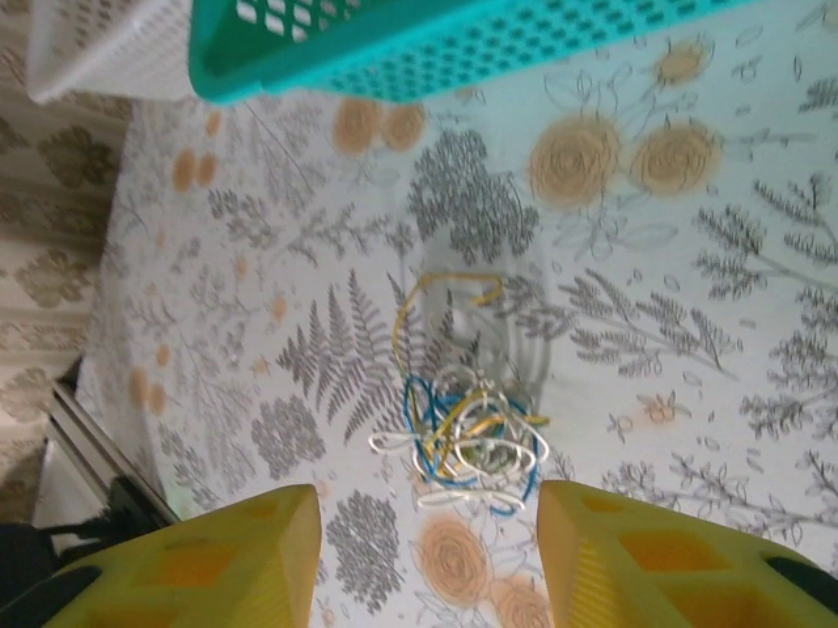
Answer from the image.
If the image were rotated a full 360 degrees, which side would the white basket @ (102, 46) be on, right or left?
Left.
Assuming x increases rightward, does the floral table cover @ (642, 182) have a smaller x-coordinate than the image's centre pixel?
No.
